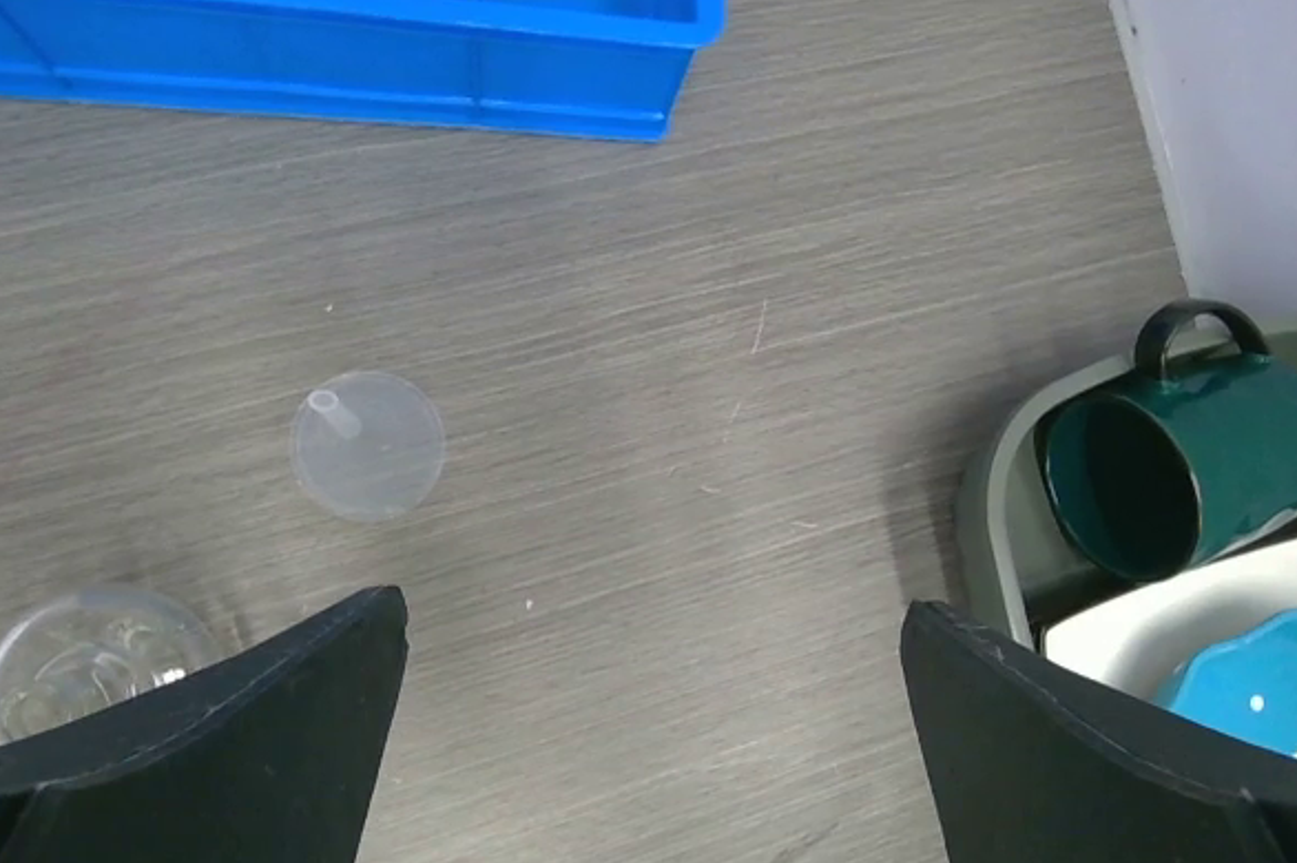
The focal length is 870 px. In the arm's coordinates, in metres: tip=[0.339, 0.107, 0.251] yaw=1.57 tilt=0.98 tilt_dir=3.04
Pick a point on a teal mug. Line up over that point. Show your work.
Teal mug: at (1180, 461)
Spot straight below the gripper: (571, 608)
Error right in the picture ≈ 0.237 m
Error up in the picture ≈ 0.061 m
Picture right, in the arm's axes = (cos(yaw), sin(yaw)) = (cos(1.57), sin(1.57)) = (0.001, 1.000)
Picture up, in the arm's axes = (-sin(yaw), cos(yaw)) = (-1.000, 0.001)
Move = error right × picture right + error up × picture up = 0.237 × (0.001, 1.000) + 0.061 × (-1.000, 0.001) = (-0.061, 0.237) m
Target = tip + move = (0.339, 0.107) + (-0.061, 0.237) = (0.278, 0.344) m
Length of the move = √((-0.061)² + 0.237²) = 0.245 m
Already lined up (within 0.02 m)? 0.245 ≥ 0.02, so no
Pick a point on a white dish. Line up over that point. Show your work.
White dish: at (1127, 642)
Spot straight below the gripper: (571, 608)
Error right in the picture ≈ 0.249 m
Error up in the picture ≈ -0.014 m
Picture right, in the arm's axes = (cos(yaw), sin(yaw)) = (cos(1.57), sin(1.57)) = (0.001, 1.000)
Picture up, in the arm's axes = (-sin(yaw), cos(yaw)) = (-1.000, 0.001)
Move = error right × picture right + error up × picture up = 0.249 × (0.001, 1.000) + (-0.014) × (-1.000, 0.001) = (0.014, 0.249) m
Target = tip + move = (0.339, 0.107) + (0.014, 0.249) = (0.353, 0.356) m
Length of the move = √(0.014² + 0.249²) = 0.249 m
Already lined up (within 0.02 m)? 0.249 ≥ 0.02, so no
